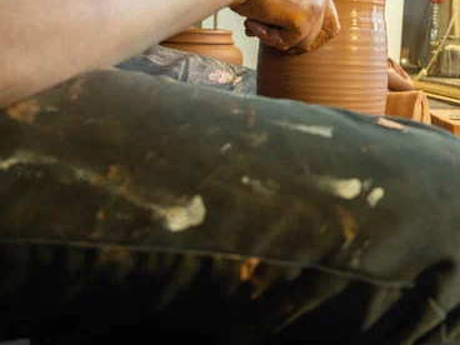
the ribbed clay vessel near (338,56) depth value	1.167 metres
